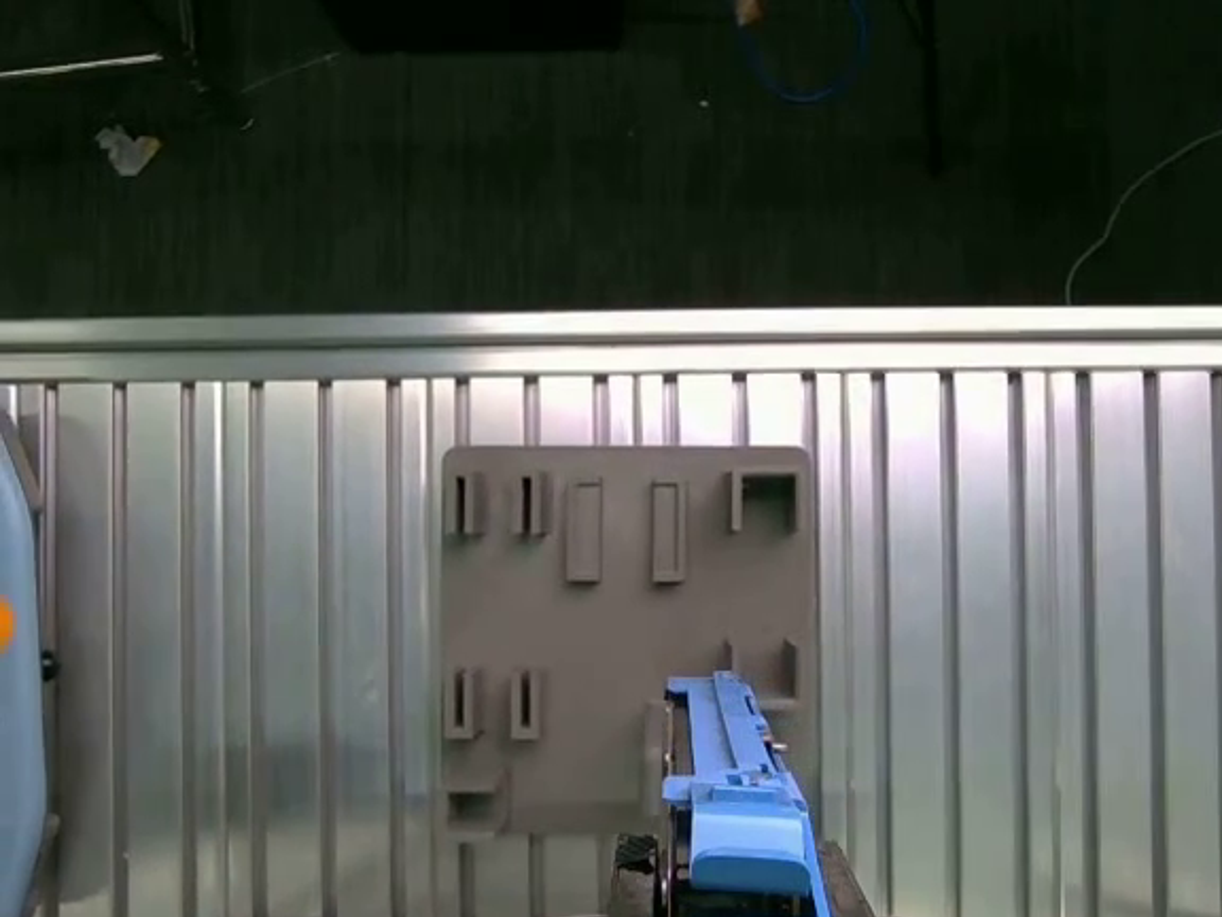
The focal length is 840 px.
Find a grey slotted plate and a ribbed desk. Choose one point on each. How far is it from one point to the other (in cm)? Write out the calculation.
Grey slotted plate: pixel (618, 616), depth ≈ 46.8 cm
Ribbed desk: pixel (1061, 639), depth ≈ 48.2 cm
Difference in the image plane ≈ 25.5 cm
Depth difference = 48.2 − 46.8 = 1.4 cm
Total distance = √(difference in the image plane² + depth difference²) = √(25.5² + 1.4²) = 25.5 cm
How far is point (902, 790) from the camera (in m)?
0.480
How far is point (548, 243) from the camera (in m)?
1.295
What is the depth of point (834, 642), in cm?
48.1
